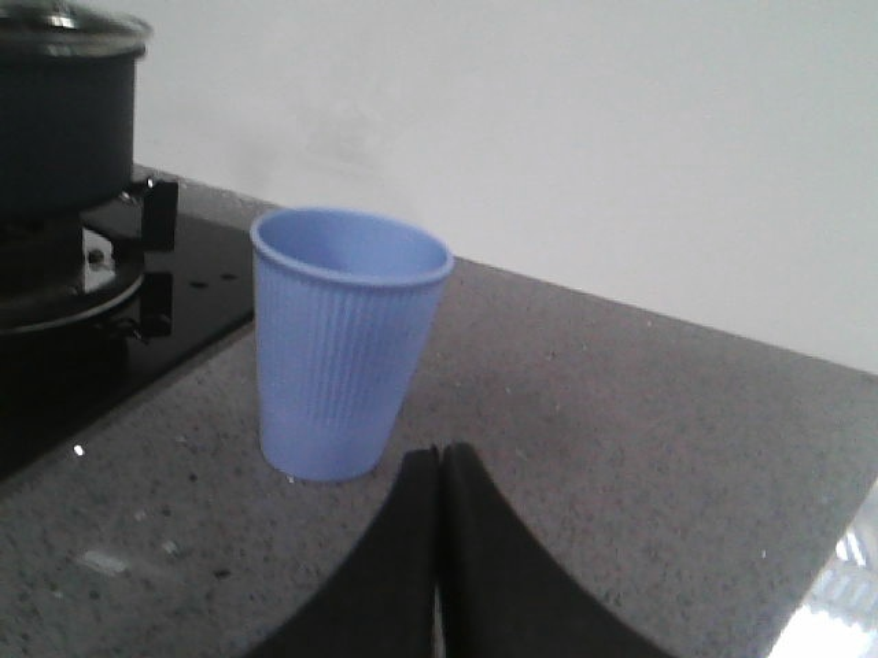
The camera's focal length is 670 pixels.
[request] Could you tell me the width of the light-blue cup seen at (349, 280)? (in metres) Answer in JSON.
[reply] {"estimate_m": 0.067}
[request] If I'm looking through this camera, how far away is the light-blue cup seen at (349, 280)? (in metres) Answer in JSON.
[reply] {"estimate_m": 0.232}
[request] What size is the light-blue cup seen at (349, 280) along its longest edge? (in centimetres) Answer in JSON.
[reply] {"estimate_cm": 11.7}
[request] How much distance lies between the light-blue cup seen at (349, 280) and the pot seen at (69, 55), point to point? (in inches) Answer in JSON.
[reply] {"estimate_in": 7.4}
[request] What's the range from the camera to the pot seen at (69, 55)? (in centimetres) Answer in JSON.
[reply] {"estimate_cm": 30.6}
